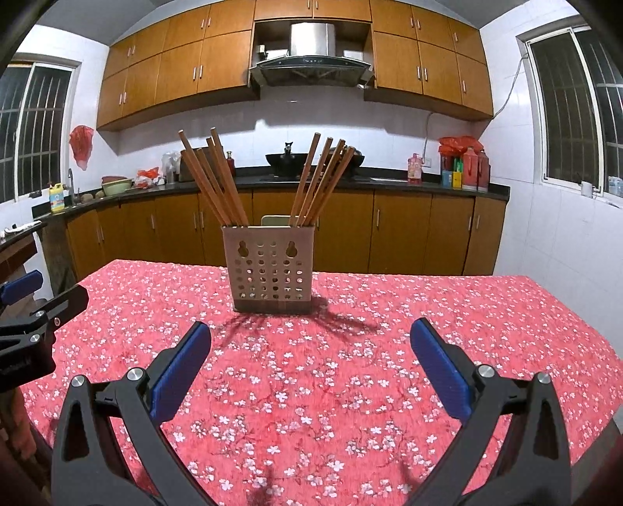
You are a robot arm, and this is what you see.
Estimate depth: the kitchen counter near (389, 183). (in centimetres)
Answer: Around 150.8cm.
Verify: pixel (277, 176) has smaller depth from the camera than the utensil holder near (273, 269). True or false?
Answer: false
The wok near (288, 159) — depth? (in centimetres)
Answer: About 152.7cm.
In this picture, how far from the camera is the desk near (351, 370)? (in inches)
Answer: Maybe 10.3in.
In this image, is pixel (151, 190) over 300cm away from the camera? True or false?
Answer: false
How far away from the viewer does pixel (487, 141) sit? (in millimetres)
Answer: The depth is 1558mm.
